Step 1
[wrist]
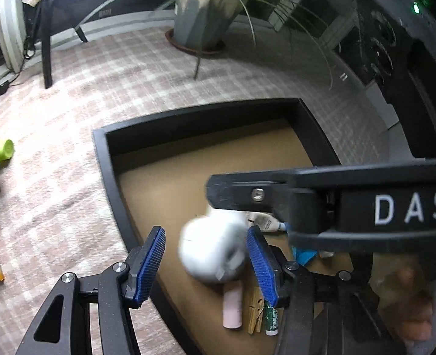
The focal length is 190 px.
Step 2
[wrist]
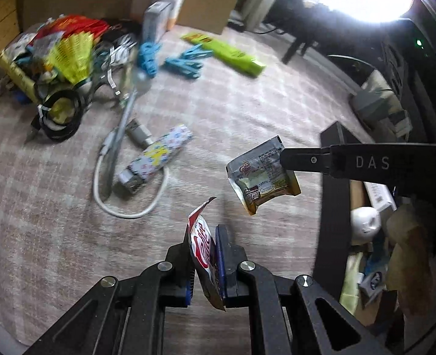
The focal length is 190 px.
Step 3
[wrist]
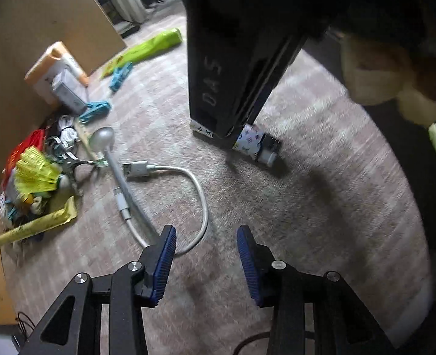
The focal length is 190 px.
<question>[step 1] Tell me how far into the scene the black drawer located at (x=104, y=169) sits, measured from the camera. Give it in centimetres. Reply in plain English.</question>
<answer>The range from the camera to the black drawer located at (x=104, y=169) is 15.4 centimetres.</answer>
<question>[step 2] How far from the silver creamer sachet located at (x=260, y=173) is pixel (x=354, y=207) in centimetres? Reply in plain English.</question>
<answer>Between pixel (x=354, y=207) and the silver creamer sachet located at (x=260, y=173), the distance is 24.9 centimetres.</answer>
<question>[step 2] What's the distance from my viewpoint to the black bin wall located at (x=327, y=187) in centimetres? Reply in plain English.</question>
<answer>The distance between the lens and the black bin wall located at (x=327, y=187) is 24.0 centimetres.</answer>
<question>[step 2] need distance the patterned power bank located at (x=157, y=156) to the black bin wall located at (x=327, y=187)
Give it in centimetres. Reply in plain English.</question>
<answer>Straight-line distance, the patterned power bank located at (x=157, y=156) to the black bin wall located at (x=327, y=187): 23.0 centimetres.</answer>
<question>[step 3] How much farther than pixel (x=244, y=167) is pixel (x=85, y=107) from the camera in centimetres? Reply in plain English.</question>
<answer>The depth of pixel (x=85, y=107) exceeds that of pixel (x=244, y=167) by 6.4 centimetres.</answer>
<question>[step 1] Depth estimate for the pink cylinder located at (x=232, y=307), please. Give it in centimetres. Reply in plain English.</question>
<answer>The pink cylinder located at (x=232, y=307) lies at roughly 17.1 centimetres from the camera.</answer>
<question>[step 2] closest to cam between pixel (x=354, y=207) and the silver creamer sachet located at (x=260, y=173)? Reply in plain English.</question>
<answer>Comparing pixel (x=354, y=207) with the silver creamer sachet located at (x=260, y=173), the nearer to the camera is the silver creamer sachet located at (x=260, y=173).</answer>
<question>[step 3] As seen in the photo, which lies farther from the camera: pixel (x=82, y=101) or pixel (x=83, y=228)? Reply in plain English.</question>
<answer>Out of pixel (x=82, y=101) and pixel (x=83, y=228), the one further from the camera is pixel (x=82, y=101).</answer>
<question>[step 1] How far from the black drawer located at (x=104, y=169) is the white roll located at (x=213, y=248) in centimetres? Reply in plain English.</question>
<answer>Straight-line distance, the white roll located at (x=213, y=248) to the black drawer located at (x=104, y=169): 12.5 centimetres.</answer>
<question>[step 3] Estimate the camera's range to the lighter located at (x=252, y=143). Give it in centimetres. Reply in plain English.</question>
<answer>Seen from the camera, the lighter located at (x=252, y=143) lies at a depth of 15.0 centimetres.</answer>
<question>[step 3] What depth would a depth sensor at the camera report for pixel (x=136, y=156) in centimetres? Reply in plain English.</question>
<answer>Pixel (x=136, y=156) sits 17.5 centimetres from the camera.</answer>
